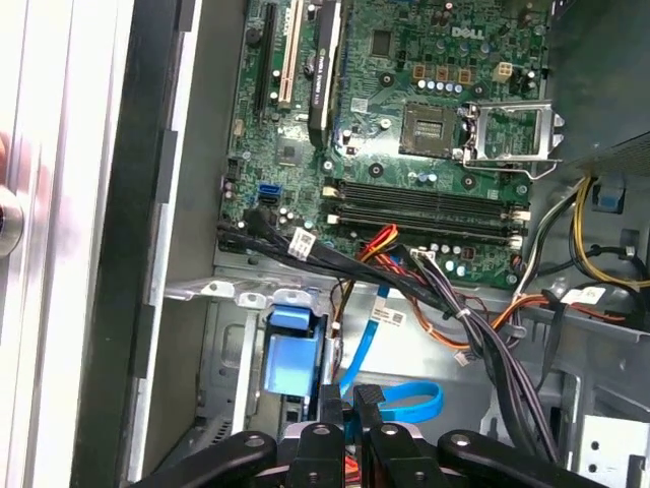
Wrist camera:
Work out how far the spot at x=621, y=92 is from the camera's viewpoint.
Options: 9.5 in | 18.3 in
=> 9.5 in
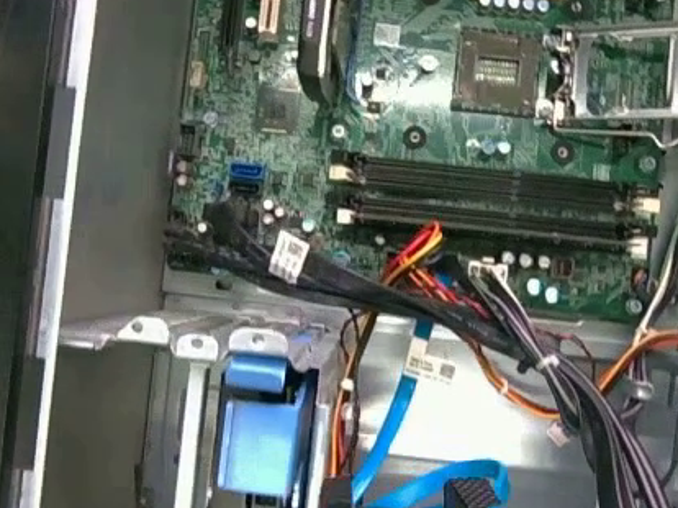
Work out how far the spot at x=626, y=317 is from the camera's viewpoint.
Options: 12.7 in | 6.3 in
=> 12.7 in
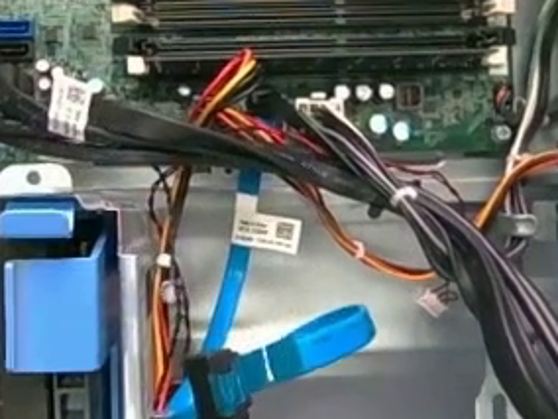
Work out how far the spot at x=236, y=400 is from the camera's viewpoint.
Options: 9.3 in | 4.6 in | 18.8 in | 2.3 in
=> 9.3 in
